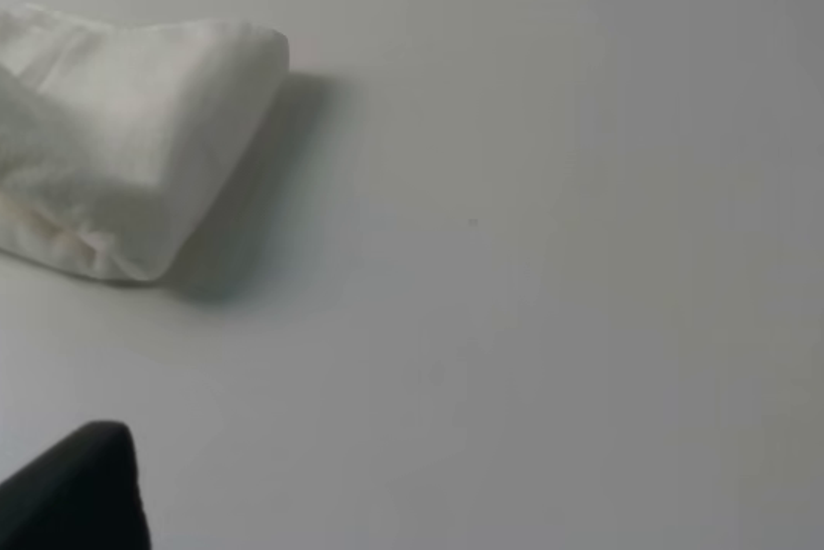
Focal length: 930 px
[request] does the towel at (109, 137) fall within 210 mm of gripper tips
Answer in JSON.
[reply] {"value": false}
